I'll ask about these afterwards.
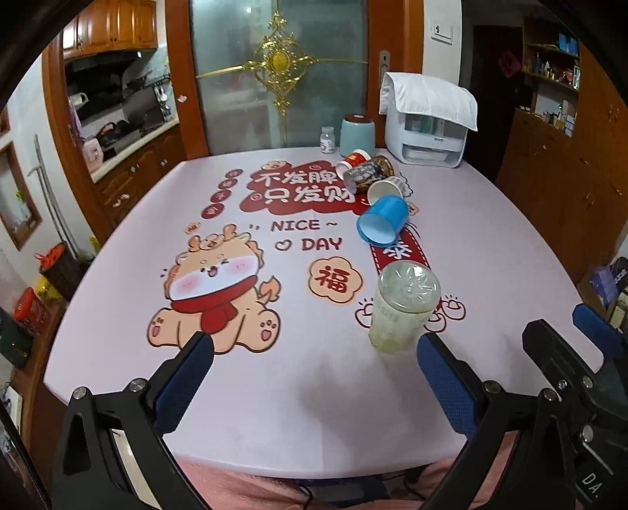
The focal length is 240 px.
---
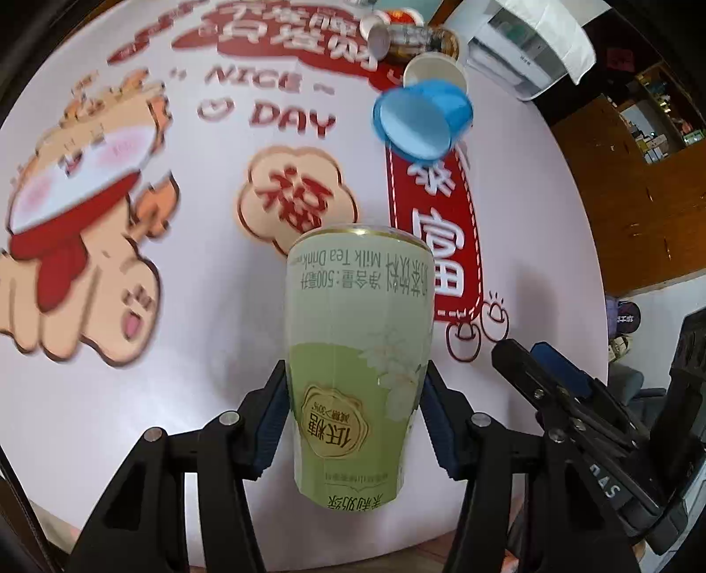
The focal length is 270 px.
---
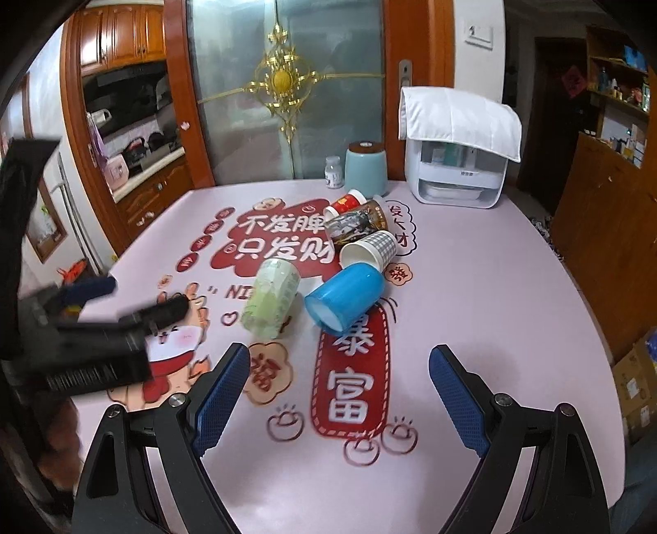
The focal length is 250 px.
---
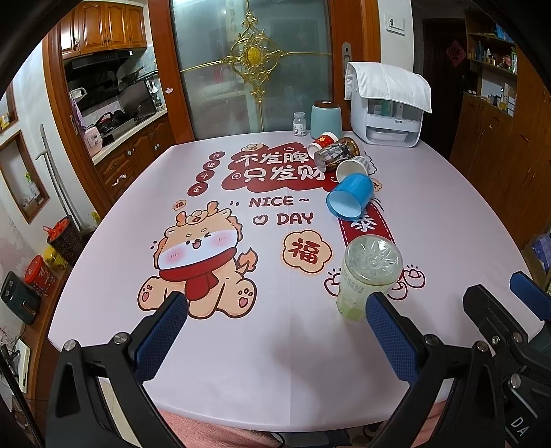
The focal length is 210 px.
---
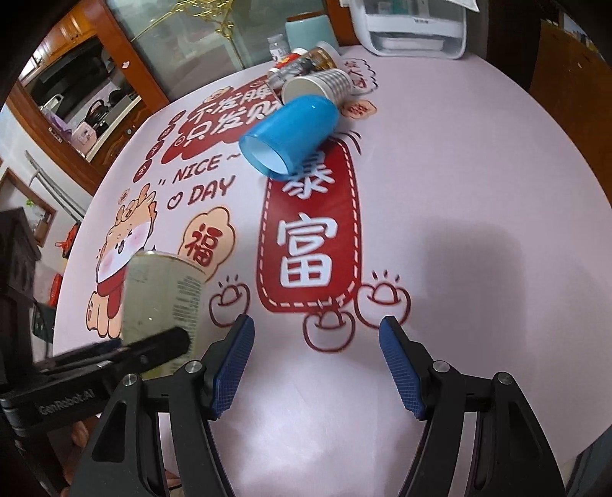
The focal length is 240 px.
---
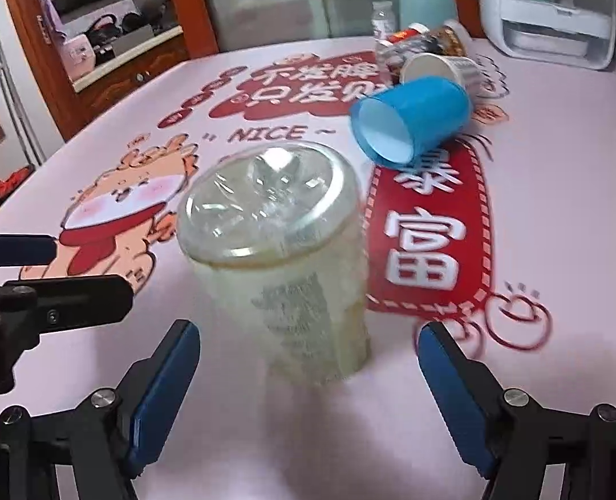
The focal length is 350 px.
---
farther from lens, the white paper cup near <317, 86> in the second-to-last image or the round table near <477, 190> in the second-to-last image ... the white paper cup
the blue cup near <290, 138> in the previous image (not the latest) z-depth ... 19.9 centimeters
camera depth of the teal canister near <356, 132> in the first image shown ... 62.3 centimeters
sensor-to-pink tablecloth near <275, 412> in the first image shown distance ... 23.0 centimeters
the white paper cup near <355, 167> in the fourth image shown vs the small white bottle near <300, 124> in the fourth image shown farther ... the small white bottle
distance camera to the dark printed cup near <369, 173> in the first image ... 50.1 centimeters
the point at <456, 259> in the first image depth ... 38.6 centimeters
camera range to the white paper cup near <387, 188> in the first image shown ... 44.4 centimeters
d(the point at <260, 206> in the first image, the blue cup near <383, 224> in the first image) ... 27.3 centimeters
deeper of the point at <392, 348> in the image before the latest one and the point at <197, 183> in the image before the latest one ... the point at <197, 183> in the image before the latest one
